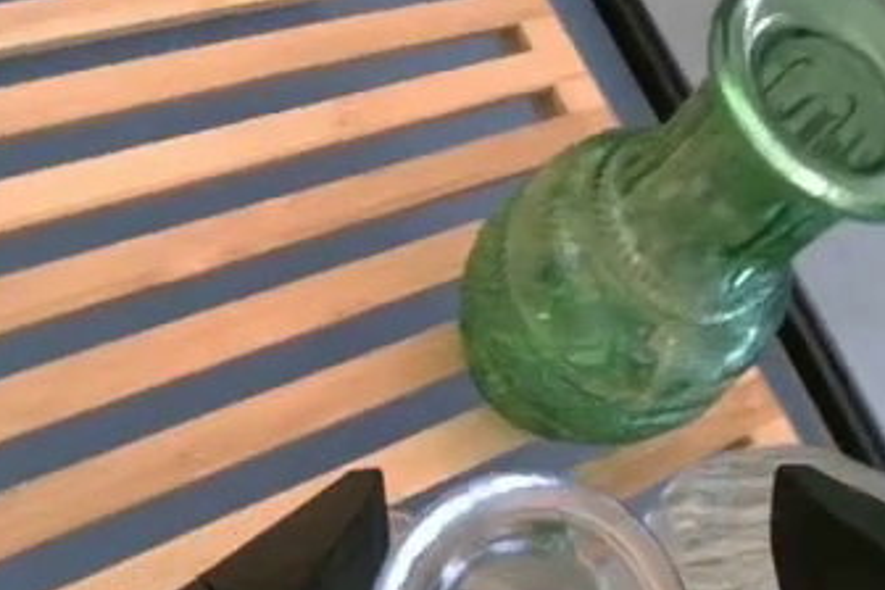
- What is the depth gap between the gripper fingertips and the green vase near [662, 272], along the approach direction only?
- 7.6 cm.
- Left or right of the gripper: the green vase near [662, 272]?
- Right.
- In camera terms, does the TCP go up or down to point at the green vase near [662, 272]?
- Up.
